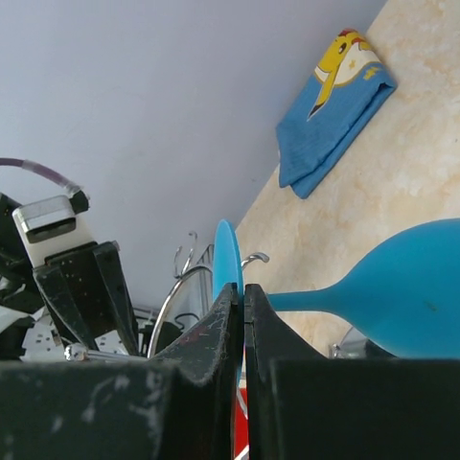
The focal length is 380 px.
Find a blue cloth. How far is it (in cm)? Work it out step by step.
Position in the image: (313, 141)
Edge pixels: (280, 174), (368, 63)
Apparent size = sqrt((368 - 280)^2 + (174 - 63)^2) = 142 px
Physical size ≈ 22.0 cm
Distance = focal length * physical size / apparent size = 380 * 22.0 / 142 = 58.9 cm
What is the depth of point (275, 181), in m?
0.757
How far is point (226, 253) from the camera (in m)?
0.164
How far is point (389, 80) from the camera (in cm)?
51.7
